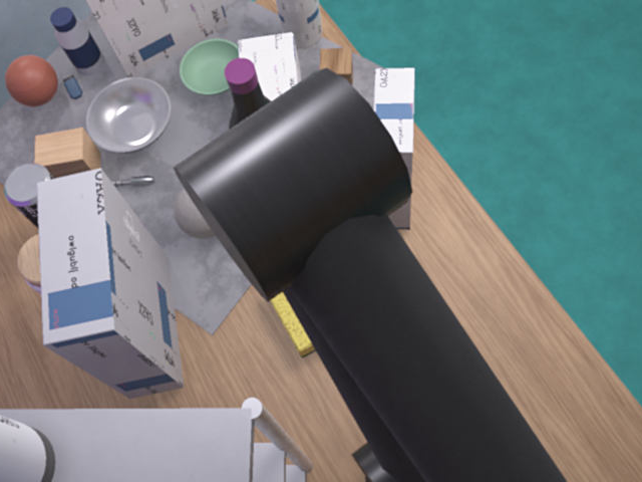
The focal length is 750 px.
### Give the depth of the spot at pixel (x=28, y=195) relative to the camera. In cm, please. Reply in plain English.
The photo places the spot at pixel (x=28, y=195) at a depth of 78.6 cm.

### Estimate the camera's range to the bowl at (x=208, y=66). In cm, please. Reply in plain English.
From the viewpoint of this photo, the bowl at (x=208, y=66) is 99.0 cm away.

### Roughly how much farther back than the spot at pixel (x=305, y=242) is the spot at pixel (x=263, y=378) in cm? Reply in plain English.
The depth of the spot at pixel (x=263, y=378) exceeds that of the spot at pixel (x=305, y=242) by 50.7 cm.

### From where this photo was taken, how far away is the box at (x=105, y=287) in cm? Reply in plain English.
The distance between the camera and the box at (x=105, y=287) comes out to 63.4 cm.

### Distance between the spot at pixel (x=109, y=116) and the bowl at (x=208, y=66) please
In cm, please. Reply in plain English.
The real-world distance between the spot at pixel (x=109, y=116) and the bowl at (x=208, y=66) is approximately 14.6 cm.

### Camera-to-spot at pixel (x=563, y=279) range in cm? Reply in plain English.
The spot at pixel (x=563, y=279) has a depth from the camera of 160.8 cm.

